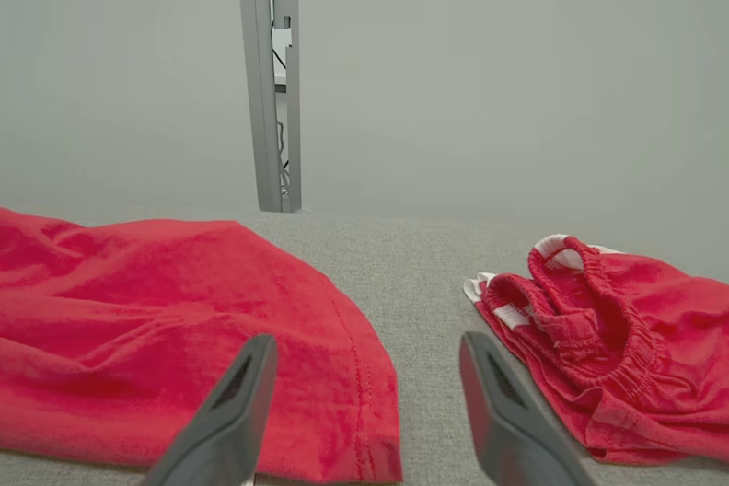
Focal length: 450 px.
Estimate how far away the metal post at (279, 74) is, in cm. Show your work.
Physical size: about 7.1 cm
Edge pixels: (246, 75), (298, 74)
Size in pixels = sqrt((298 - 246)^2 + (75 - 74)^2) = 52 px
Distance = focal length * physical size / size in pixels = 450 * 7.1 / 52 = 61.4 cm
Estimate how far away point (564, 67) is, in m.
0.607
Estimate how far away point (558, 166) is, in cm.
68.0
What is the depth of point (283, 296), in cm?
25.2
